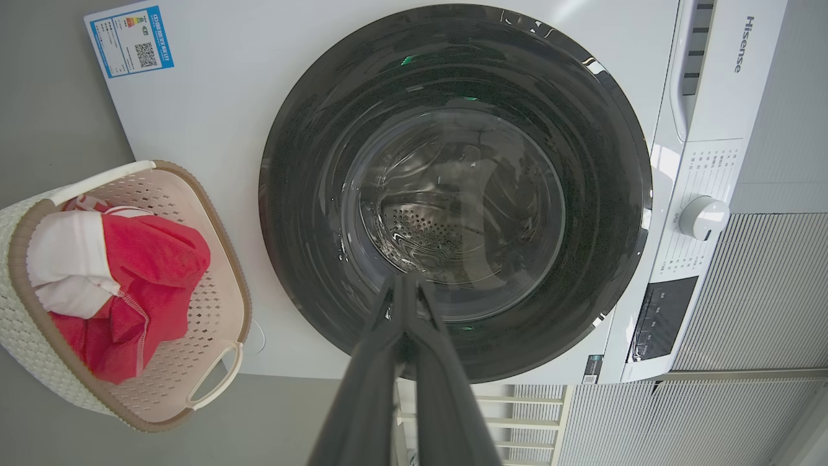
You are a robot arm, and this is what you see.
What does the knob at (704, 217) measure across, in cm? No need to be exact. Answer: 5 cm
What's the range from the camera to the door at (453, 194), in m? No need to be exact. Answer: Estimated at 0.41 m.
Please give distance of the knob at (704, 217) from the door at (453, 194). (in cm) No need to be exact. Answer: ~29 cm
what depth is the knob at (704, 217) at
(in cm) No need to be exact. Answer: Roughly 36 cm from the viewpoint.
